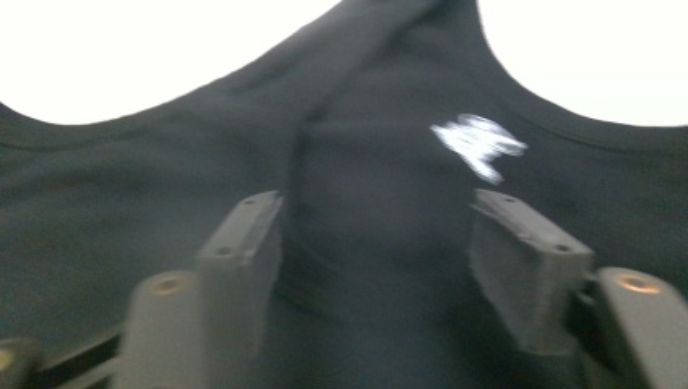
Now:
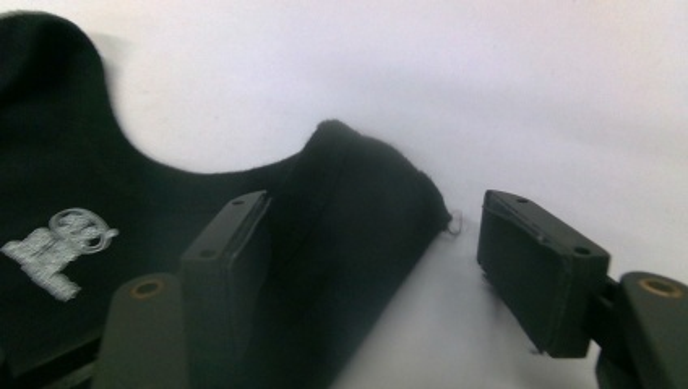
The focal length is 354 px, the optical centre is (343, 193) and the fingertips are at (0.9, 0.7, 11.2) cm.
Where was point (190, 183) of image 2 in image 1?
[571, 119]
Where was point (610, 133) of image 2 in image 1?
out of view
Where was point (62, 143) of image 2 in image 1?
[454, 61]
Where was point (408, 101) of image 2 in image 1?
out of view
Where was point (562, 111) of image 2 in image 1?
out of view
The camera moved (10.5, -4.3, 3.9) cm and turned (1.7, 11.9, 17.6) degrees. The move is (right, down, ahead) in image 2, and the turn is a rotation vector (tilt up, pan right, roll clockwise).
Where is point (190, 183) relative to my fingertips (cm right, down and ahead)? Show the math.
Match in image 1: (571, 119)
Lens distortion: small
Without the rotation = (571, 119) rotated by (-1.7, -11.9, -17.6) degrees = (451, 88)
Disparity in x = 451 − 190 = 261 px
Pixels from centre = 451 − 343 = 108 px
Depth = (focal length × move right − pixels from centre × move ahead) ÷ disparity = (354 × 10.5 − 108 × 3.9) ÷ 261 = (3717 − 421.2) ÷ 261 = 3295.8 ÷ 261 = 12.6 cm
Right of the camera = (x − centre x) × depth ÷ focal length = (190 − 343) × 12.6 ÷ 354 = -5.4 cm
Down from the camera = (y − centre y) × depth ÷ focal length = (183 − 193) × 12.6 ÷ 354 = -0.4 cm
Offset = (right, down, depth) − fingertips = (-5.4, -0.4, 12.6) − (0.9, 0.7, 11.2) = (-6.3, -1.1, 1.4) cm
Is that point where the fingertips would close? no
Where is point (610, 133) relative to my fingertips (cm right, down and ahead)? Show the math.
Match in image 1: out of view, so can't triangulate
Depth ≈ 12.5 cm
Right of the camera ≈ 9.6 cm
Down from the camera ≈ -2.2 cm
Offset = (right, down, depth) − fingertips = (9.6, -2.2, 12.5) − (0.9, 0.7, 11.2) = (8.7, -2.9, 1.3) cm
Is that point where the fingertips would close? no
